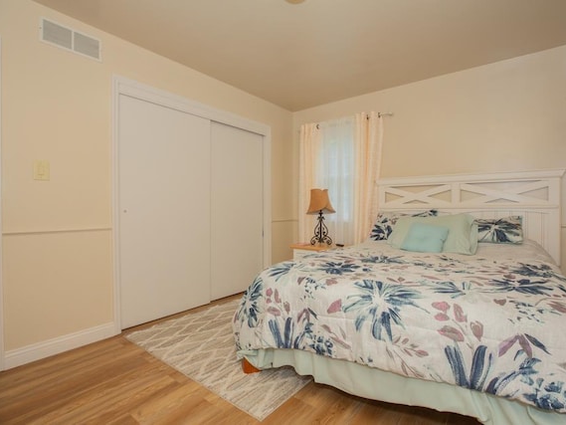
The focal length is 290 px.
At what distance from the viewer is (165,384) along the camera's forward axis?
172cm

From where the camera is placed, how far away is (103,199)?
7.87ft

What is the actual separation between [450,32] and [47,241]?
3.43m

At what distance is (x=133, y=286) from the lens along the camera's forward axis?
2581mm

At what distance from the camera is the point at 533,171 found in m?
2.52

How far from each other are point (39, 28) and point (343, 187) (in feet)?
10.1

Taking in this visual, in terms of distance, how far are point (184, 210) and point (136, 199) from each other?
47 cm

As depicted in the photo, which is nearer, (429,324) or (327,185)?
(429,324)

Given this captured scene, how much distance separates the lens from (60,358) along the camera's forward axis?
2075 millimetres

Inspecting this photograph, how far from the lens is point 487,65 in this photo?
2755 millimetres

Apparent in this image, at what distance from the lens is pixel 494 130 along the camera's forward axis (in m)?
2.73

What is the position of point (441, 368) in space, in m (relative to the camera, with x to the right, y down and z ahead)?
(0.63, 0.62, 1.12)

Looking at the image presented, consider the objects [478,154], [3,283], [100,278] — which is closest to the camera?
[3,283]

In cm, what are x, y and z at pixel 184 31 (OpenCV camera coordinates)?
(-78, -145, 235)

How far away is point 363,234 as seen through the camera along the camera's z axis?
11.3ft

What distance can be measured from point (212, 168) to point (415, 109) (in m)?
2.38

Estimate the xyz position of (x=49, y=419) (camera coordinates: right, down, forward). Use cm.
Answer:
(-114, 102, 147)

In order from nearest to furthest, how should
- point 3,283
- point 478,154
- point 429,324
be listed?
point 429,324
point 3,283
point 478,154

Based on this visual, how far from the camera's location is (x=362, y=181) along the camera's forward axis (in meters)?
3.49

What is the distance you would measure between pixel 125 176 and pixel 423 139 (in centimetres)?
302

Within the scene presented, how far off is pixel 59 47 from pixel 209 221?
6.04ft

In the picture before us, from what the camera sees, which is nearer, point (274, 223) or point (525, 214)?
point (525, 214)

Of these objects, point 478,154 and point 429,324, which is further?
point 478,154
